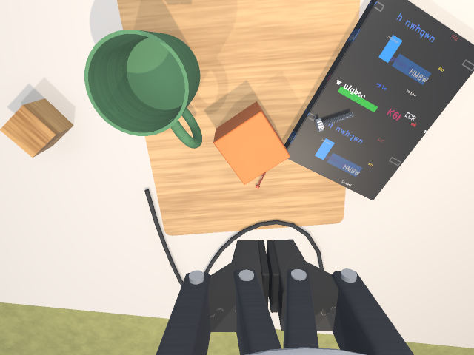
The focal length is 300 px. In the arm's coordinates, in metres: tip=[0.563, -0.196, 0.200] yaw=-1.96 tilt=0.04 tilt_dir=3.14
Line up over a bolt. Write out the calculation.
Bolt: pixel (258, 186)
Where the gripper would land: (244, 124)
Error right in the picture ≈ 0.021 m
Error up in the picture ≈ -0.095 m
Picture right, in the arm's axes = (cos(yaw), sin(yaw)) = (cos(-1.96), sin(-1.96)) = (-0.379, -0.925)
Picture up, in the arm's axes = (-sin(yaw), cos(yaw)) = (0.925, -0.379)
Move = error right × picture right + error up × picture up = 0.021 × (-0.379, -0.925) + (-0.095) × (0.925, -0.379) = (-0.096, 0.017) m
New position = tip + move = (0.563, -0.196) + (-0.096, 0.017) = (0.467, -0.179) m
Length of the move = √((-0.096)² + 0.017²) = 0.097 m
Lined up already (within 0.02 m)? 0.097 ≥ 0.02, so no
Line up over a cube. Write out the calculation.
Cube: pixel (36, 126)
Where the gripper would land: (244, 124)
Error right in the picture ≈ -0.219 m
Error up in the picture ≈ -0.004 m
Picture right, in the arm's axes = (cos(yaw), sin(yaw)) = (cos(-1.96), sin(-1.96)) = (-0.379, -0.925)
Picture up, in the arm's axes = (-sin(yaw), cos(yaw)) = (0.925, -0.379)
Move = error right × picture right + error up × picture up = -0.219 × (-0.379, -0.925) + (-0.004) × (0.925, -0.379) = (0.079, 0.204) m
New position = tip + move = (0.563, -0.196) + (0.079, 0.204) = (0.642, 0.008) m
Length of the move = √(0.079² + 0.204²) = 0.219 m
Lined up already (within 0.02 m)? 0.219 ≥ 0.02, so no
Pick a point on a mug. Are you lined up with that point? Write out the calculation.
Mug: pixel (144, 83)
Where the gripper would land: (244, 124)
Error right in the picture ≈ -0.110 m
Error up in the picture ≈ 0.034 m
Picture right, in the arm's axes = (cos(yaw), sin(yaw)) = (cos(-1.96), sin(-1.96)) = (-0.379, -0.925)
Picture up, in the arm's axes = (-sin(yaw), cos(yaw)) = (0.925, -0.379)
Move = error right × picture right + error up × picture up = -0.110 × (-0.379, -0.925) + 0.034 × (0.925, -0.379) = (0.073, 0.089) m
New position = tip + move = (0.563, -0.196) + (0.073, 0.089) = (0.636, -0.107) m
Length of the move = √(0.073² + 0.089²) = 0.115 m
Lined up (within 0.02 m)? 0.115 ≥ 0.02, so no
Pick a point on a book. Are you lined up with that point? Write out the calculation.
Book: pixel (382, 95)
Where the gripper would land: (244, 124)
Error right in the picture ≈ 0.155 m
Error up in the picture ≈ 0.019 m
Picture right, in the arm's axes = (cos(yaw), sin(yaw)) = (cos(-1.96), sin(-1.96)) = (-0.379, -0.925)
Picture up, in the arm's axes = (-sin(yaw), cos(yaw)) = (0.925, -0.379)
Move = error right × picture right + error up × picture up = 0.155 × (-0.379, -0.925) + 0.019 × (0.925, -0.379) = (-0.041, -0.151) m
New position = tip + move = (0.563, -0.196) + (-0.041, -0.151) = (0.522, -0.347) m
Length of the move = √((-0.041)² + (-0.151)²) = 0.156 m
Lined up (within 0.02 m)? 0.156 ≥ 0.02, so no
